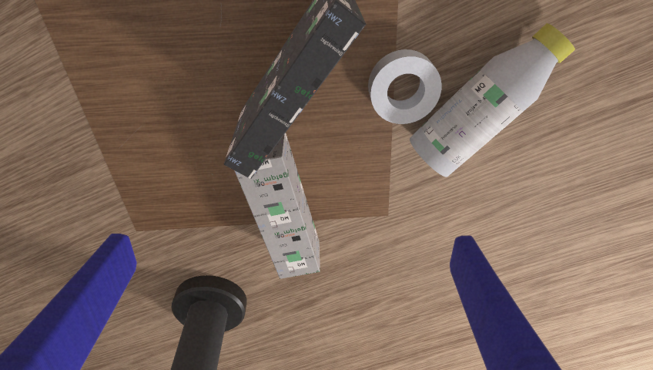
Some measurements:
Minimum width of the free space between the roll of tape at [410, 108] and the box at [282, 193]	3.3 in
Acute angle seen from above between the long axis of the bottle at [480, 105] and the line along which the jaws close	51°
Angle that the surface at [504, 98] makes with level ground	18°
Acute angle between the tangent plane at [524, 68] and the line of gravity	48°
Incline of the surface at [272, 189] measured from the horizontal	0°
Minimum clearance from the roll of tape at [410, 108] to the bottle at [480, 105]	0.2 in
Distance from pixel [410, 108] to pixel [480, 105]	2.2 in
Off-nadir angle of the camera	35°
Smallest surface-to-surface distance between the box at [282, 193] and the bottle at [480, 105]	4.4 in
